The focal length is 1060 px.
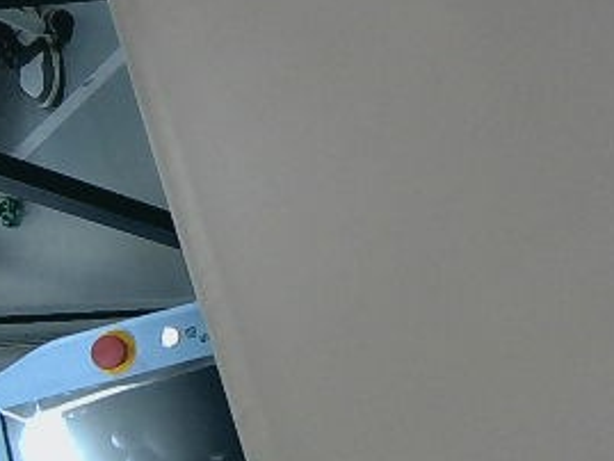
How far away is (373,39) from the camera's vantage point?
53.9 centimetres

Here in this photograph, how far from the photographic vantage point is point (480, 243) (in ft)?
1.618

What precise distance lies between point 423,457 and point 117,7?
1.166 feet

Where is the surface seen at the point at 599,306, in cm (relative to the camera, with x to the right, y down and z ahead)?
(12.5, 3.3, 44.8)

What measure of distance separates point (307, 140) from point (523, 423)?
0.629 feet

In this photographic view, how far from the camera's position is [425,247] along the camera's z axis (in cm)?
51.3

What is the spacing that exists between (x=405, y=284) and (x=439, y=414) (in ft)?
0.212

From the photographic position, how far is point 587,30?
461 mm

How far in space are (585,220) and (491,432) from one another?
0.348 feet

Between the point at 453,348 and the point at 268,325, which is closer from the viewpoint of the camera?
the point at 453,348

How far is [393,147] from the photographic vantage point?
529 mm

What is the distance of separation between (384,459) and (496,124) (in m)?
0.172

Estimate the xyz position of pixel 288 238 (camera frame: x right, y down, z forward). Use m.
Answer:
(-0.009, 0.004, 0.573)

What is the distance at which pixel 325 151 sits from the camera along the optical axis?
0.558 metres

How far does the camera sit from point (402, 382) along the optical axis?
518 mm

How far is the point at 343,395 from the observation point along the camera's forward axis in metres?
0.544

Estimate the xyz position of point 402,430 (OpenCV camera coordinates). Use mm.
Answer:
(47, 97, 517)

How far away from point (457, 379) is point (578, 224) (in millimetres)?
95

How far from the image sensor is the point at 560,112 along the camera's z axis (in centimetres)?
46.8
